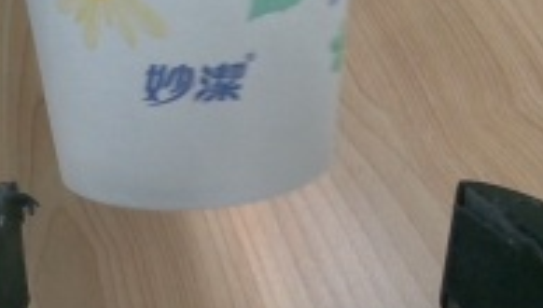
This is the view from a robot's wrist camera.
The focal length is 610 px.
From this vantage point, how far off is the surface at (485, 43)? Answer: It's roughly 27.1 cm from the lens.
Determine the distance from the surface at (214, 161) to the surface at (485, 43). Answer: Best guess: 19.8 cm.
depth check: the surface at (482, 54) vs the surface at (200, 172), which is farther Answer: The surface at (482, 54) is further away.
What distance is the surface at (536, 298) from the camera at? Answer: Depth: 8.1 cm.
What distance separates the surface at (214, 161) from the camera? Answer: Depth: 10.5 cm.
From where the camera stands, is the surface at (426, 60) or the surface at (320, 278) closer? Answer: The surface at (320, 278) sits closer.
